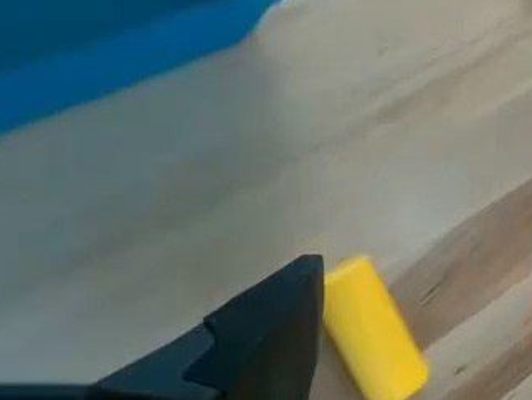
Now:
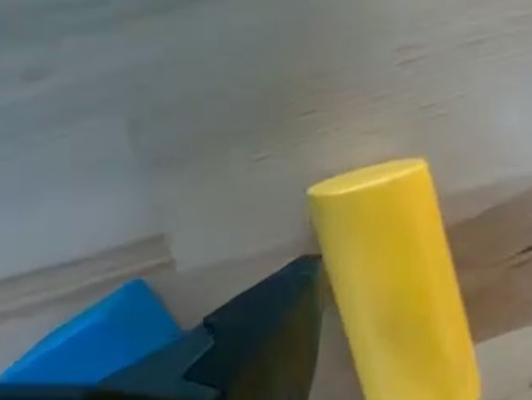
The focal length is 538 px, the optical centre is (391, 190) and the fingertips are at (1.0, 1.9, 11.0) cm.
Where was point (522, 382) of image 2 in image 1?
[451, 370]
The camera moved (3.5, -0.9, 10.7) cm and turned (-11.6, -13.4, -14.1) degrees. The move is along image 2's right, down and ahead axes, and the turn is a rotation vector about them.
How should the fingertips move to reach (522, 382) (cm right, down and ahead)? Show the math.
Match in image 1: (451, 370)
Lens distortion: small
Corrected for the turn = (451, 370) rotated by (11.6, 13.4, 14.1) degrees = (544, 285)
Shift in y = 285 - 382 = -97 px
Pixels from centre = 285 - 190 = 95 px
Depth = (focal length * move down - pixels from centre * move ahead) / shift = (538 * (-0.9) - 95 * 10.7) / (-97) = (-484.2 - 1016.5) / (-97) = -1500.7 / (-97) = 15.5 cm
Right of the camera = (x - centre x) * depth / focal length = (522 - 391) * 15.5 / 538 = 3.8 cm
Down from the camera = (y - centre y) * depth / focal length = (382 - 190) * 15.5 / 538 = 5.5 cm
Offset = (right, down, depth) - fingertips = (3.8, 5.5, 15.5) - (1.0, 1.9, 11.0) = (2.8, 3.6, 4.5) cm
Between the fingers? no
